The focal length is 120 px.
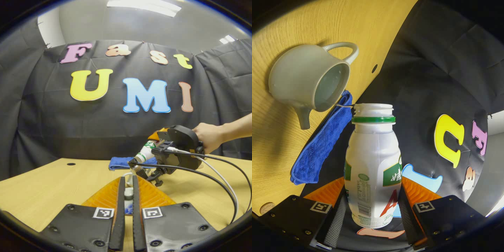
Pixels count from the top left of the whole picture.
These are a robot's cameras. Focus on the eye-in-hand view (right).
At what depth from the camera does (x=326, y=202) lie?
68mm

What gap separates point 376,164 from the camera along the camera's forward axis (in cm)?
8.2

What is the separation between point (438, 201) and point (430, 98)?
1.948ft

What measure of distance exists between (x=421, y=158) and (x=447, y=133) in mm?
239

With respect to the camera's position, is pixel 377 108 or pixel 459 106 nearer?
pixel 377 108

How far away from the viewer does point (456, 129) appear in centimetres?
57.1

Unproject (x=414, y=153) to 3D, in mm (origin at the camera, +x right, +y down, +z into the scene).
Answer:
(167, 141, 478)

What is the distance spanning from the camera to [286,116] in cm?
15.5

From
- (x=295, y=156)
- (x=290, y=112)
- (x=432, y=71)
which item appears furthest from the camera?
(x=432, y=71)

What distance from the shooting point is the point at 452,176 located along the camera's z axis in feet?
1.651

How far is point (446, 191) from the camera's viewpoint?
470 mm

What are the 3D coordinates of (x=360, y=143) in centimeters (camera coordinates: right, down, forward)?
(-1.4, 1.6, 8.8)

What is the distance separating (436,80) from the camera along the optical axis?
0.529 m

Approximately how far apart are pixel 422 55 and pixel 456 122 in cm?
50.1

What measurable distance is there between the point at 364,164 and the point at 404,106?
0.518m

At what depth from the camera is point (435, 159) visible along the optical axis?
19.33 inches

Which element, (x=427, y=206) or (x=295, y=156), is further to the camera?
(x=295, y=156)
